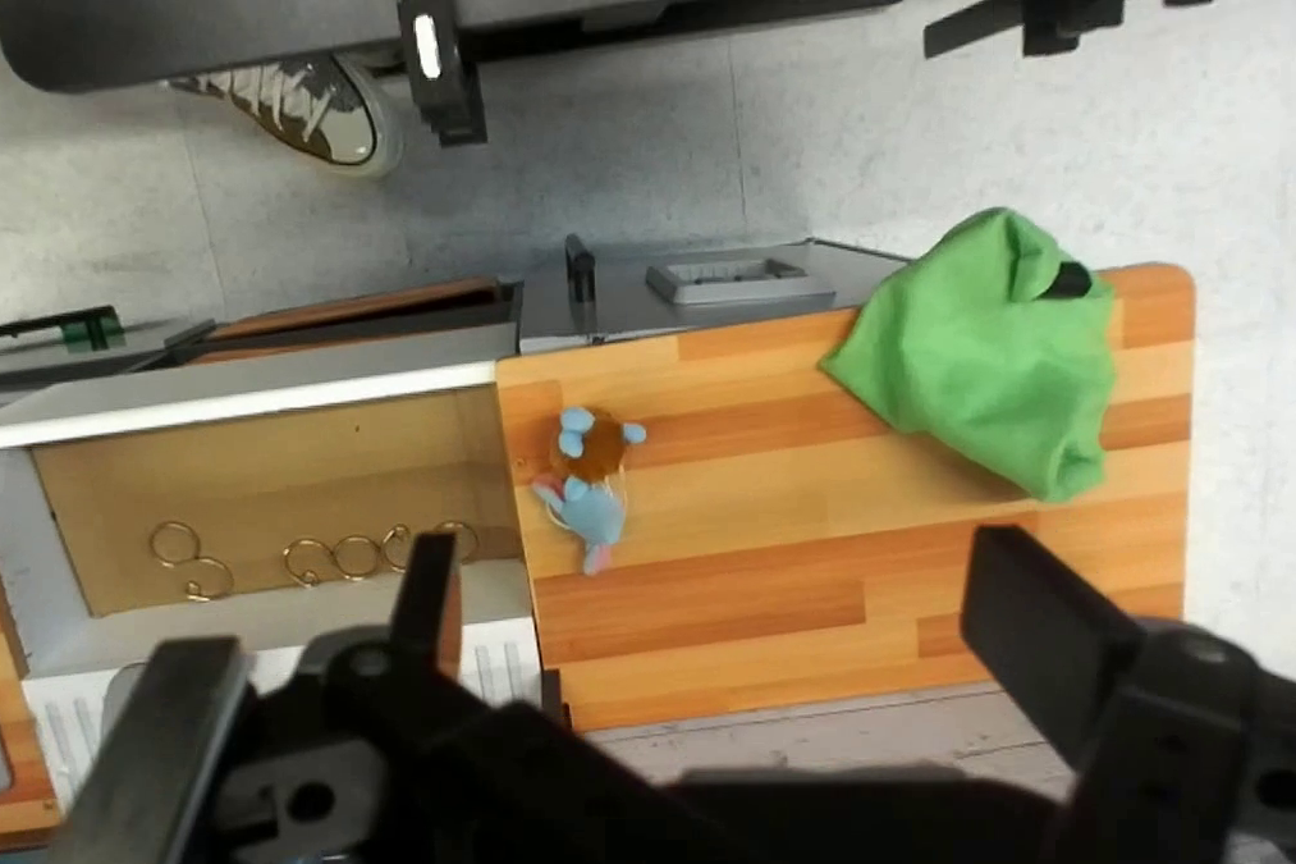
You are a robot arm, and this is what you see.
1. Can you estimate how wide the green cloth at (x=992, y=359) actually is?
Best guess: 5.3 in.
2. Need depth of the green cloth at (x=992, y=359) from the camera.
Roughly 19.2 in from the viewpoint.
